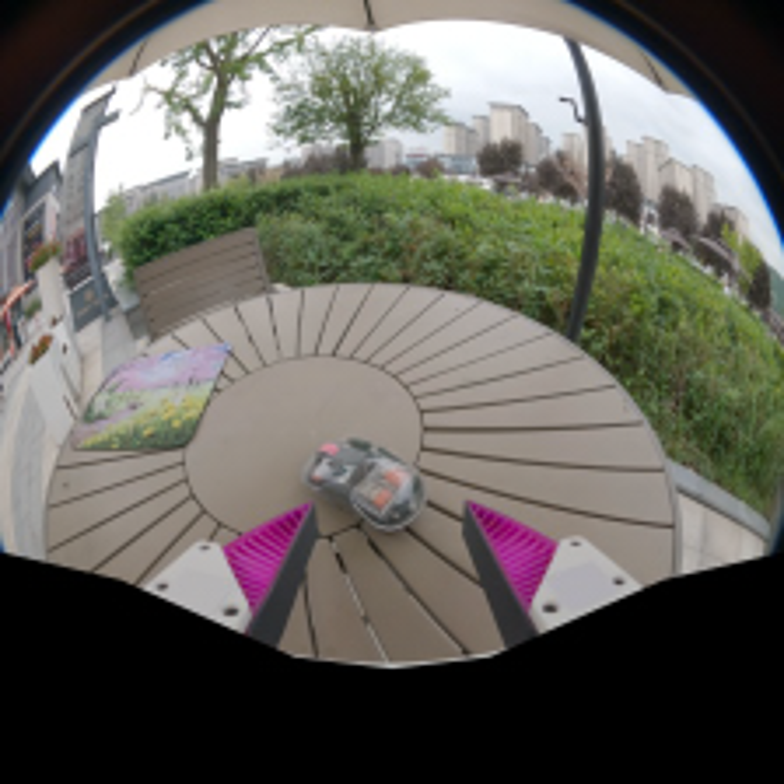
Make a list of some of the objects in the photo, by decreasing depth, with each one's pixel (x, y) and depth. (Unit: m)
1. brown slatted chair: [190, 281]; 0.838 m
2. colorful floral placemat: [148, 400]; 0.321 m
3. clear plastic container: [369, 481]; 0.212 m

